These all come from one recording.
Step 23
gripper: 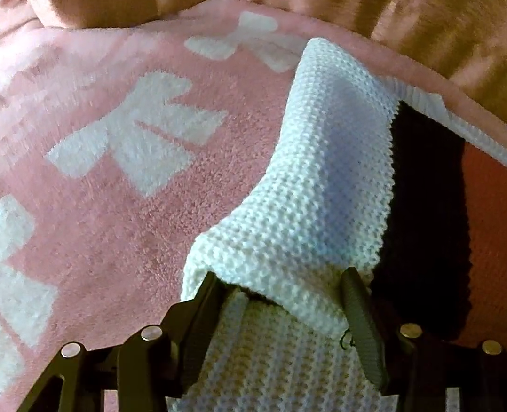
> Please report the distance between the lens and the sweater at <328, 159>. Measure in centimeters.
12.3
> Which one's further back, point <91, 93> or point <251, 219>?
point <91, 93>
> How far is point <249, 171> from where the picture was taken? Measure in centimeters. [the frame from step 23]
16.1
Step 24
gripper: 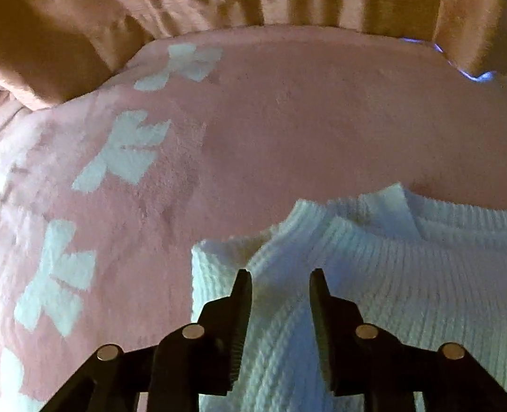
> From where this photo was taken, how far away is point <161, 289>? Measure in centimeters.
19.3
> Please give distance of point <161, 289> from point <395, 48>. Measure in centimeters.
39.0
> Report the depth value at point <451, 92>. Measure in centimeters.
26.3
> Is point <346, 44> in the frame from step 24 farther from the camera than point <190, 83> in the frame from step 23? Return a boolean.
true
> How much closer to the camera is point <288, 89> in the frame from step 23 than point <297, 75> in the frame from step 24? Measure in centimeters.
10.0
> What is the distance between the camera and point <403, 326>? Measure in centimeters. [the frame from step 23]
7.0
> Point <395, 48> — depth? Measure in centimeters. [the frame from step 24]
31.2
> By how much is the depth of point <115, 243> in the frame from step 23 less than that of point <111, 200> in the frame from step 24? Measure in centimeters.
11.2
